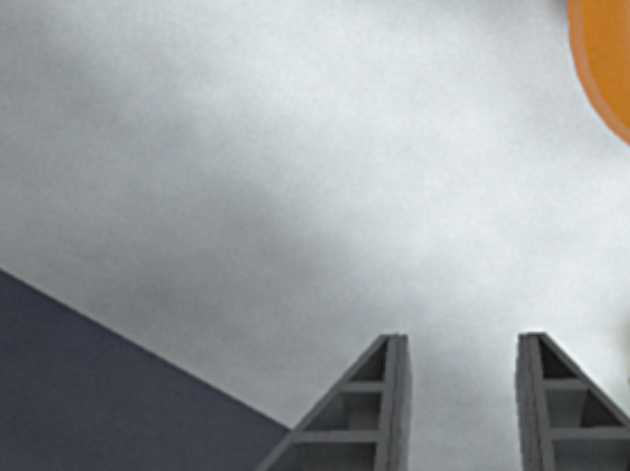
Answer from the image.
Between the surface at x=117, y=416 and the surface at x=66, y=176, which is at greater depth? Answer in a sentence.

The surface at x=117, y=416 is more distant.

Between the surface at x=126, y=306 and the surface at x=317, y=10, which is at greater depth? Answer in a sentence.

The surface at x=126, y=306 is more distant.

Between the surface at x=489, y=420 and the surface at x=586, y=7, which is at greater depth? Answer in a sentence.

The surface at x=489, y=420 is more distant.

